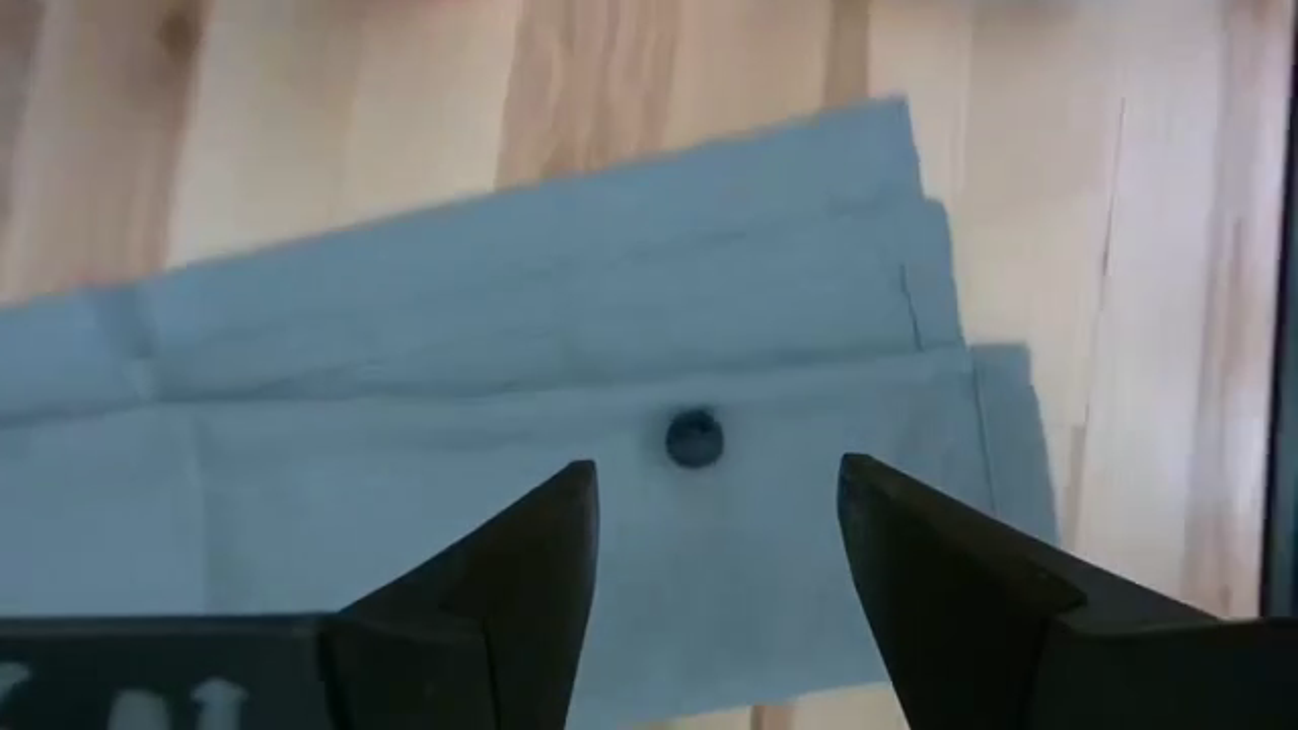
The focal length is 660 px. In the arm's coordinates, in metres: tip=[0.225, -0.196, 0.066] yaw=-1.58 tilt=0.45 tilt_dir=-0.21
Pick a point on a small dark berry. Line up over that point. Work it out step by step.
Small dark berry: at (694, 439)
Spot straight below the gripper: (672, 468)
Error right in the image ~ 0.006 m
Error up in the image ~ 0.008 m
Image right, in the arm's axes = (cos(yaw), sin(yaw)) = (cos(-1.58), sin(-1.58)) = (-0.009, -1.000)
Image up, in the arm's axes = (-sin(yaw), cos(yaw)) = (1.000, -0.009)
Move = error right * image right + error up * image up = 0.006 * (-0.009, -1.000) + 0.008 * (1.000, -0.009) = (0.008, -0.006) m
New position = tip + move = (0.225, -0.196) + (0.008, -0.006) = (0.233, -0.202) m
Length of the move = sqrt(0.008**2 + (-0.006)**2) = 0.010 m
Lined up before the move (within 0.02 m)? 0.010 < 0.02, so yes
